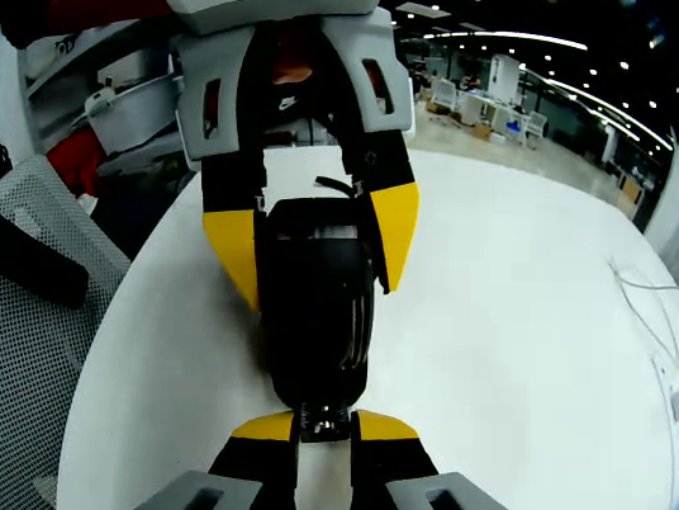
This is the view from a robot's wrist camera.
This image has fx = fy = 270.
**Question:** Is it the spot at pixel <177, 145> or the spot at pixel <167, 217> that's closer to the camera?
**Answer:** The spot at pixel <167, 217>, it seems.

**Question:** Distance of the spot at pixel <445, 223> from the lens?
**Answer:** Roughly 26.1 centimeters from the viewpoint.

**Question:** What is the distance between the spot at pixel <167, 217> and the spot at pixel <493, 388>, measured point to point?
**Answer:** Approximately 34.9 centimeters.

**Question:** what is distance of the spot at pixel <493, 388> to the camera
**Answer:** 13.1 centimeters from the camera.

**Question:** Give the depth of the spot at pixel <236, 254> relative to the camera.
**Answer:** Somewhere near 10.8 centimeters.

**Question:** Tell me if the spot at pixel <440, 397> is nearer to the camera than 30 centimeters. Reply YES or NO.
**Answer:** YES

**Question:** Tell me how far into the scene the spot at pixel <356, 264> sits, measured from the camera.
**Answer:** Maybe 10.2 centimeters.

